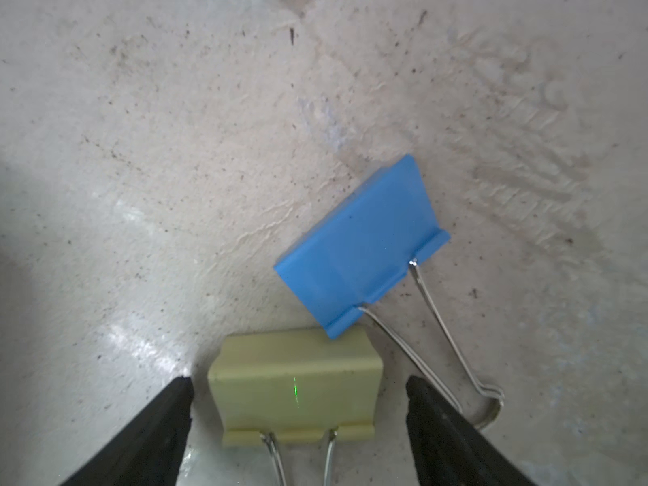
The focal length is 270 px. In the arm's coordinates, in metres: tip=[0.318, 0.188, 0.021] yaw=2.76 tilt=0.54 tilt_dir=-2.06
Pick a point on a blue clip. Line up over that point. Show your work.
Blue clip: pixel (362, 248)
Going straight down, the gripper lands at: (301, 396)
Error right in the image: about 0.019 m
Error up in the image: about 0.047 m
Image right, in the arm's axes = (cos(yaw), sin(yaw)) = (cos(2.76), sin(2.76)) = (-0.928, 0.372)
Image up, in the arm's axes = (-sin(yaw), cos(yaw)) = (-0.372, -0.928)
Move = error right * image right + error up * image up = 0.019 * (-0.928, 0.372) + 0.047 * (-0.372, -0.928) = (-0.035, -0.037) m
Goal = tip + move = (0.318, 0.188) + (-0.035, -0.037) = (0.283, 0.151) m
Length of the move = sqrt((-0.035)^2 + (-0.037)^2) = 0.051 m
Lined up before moving (within 0.02 m)? 0.051 >= 0.02, so no
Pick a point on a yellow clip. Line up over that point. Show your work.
Yellow clip: pixel (273, 365)
Going straight down, the gripper lands at: (301, 396)
Error right in the image: about -0.009 m
Error up in the image: about 0.014 m
Image right, in the arm's axes = (cos(yaw), sin(yaw)) = (cos(2.76), sin(2.76)) = (-0.928, 0.372)
Image up, in the arm's axes = (-sin(yaw), cos(yaw)) = (-0.372, -0.928)
Move = error right * image right + error up * image up = -0.009 * (-0.928, 0.372) + 0.014 * (-0.372, -0.928) = (0.003, -0.016) m
Goal = tip + move = (0.318, 0.188) + (0.003, -0.016) = (0.321, 0.172) m
Length of the move = sqrt(0.003^2 + (-0.016)^2) = 0.016 m
Lined up before moving (within 0.02 m)? 0.016 < 0.02, so yes
